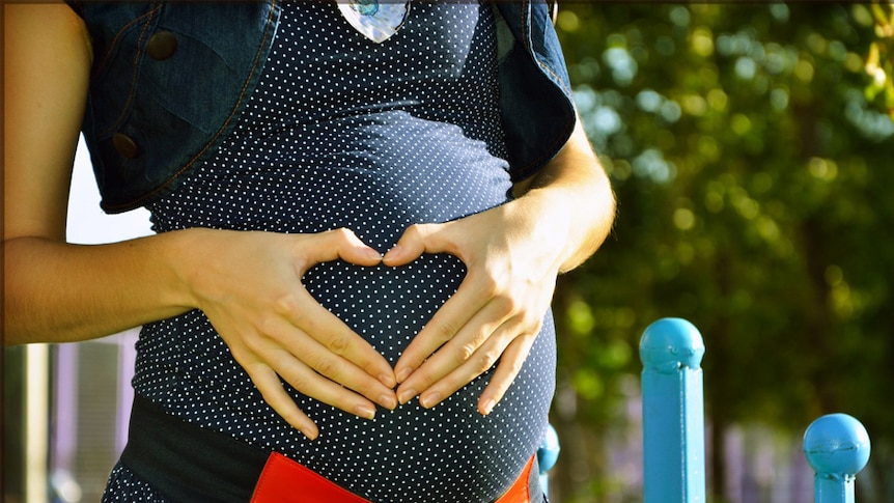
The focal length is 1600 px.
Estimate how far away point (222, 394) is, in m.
1.397
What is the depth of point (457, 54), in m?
1.558
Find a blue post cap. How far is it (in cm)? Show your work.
Location: (836, 445)
Opposite edges: (804, 436), (868, 454)
Size in the image = √((868 - 804)² + (454 - 436)²) = 66 px
True size ≈ 7.5 cm
Distance = focal length · true size / size in the image = 1600 · 7.5 / 66 = 181.8 cm
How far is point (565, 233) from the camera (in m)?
1.484
